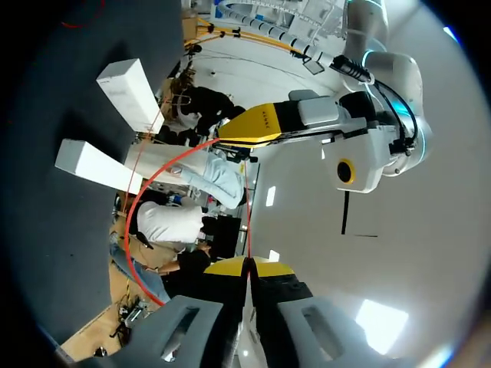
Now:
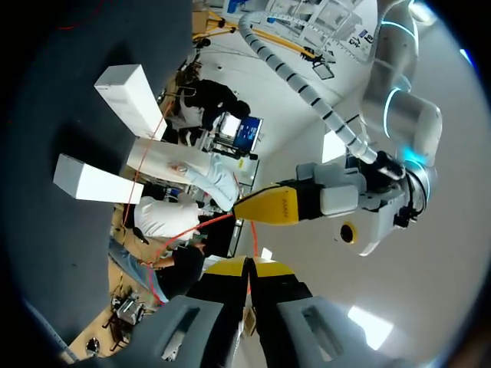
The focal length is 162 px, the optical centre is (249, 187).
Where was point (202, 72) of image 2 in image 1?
[196, 79]
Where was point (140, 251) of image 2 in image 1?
[145, 259]
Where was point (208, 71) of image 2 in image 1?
[202, 78]
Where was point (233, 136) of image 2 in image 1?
hidden
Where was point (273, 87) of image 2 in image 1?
[267, 89]
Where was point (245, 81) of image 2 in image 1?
[239, 85]
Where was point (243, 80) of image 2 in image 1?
[237, 83]
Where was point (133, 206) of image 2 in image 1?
[136, 209]
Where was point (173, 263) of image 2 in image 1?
[178, 267]
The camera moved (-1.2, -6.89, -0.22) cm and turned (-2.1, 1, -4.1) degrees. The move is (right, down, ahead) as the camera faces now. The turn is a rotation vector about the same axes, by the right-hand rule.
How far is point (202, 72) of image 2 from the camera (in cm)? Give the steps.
In image 1: (196, 79)
Lens distortion: too large to triangulate
Depth ≈ 237.5 cm
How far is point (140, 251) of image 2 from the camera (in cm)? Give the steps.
In image 1: (145, 259)
Lens distortion: too large to triangulate
Depth ≈ 226.4 cm
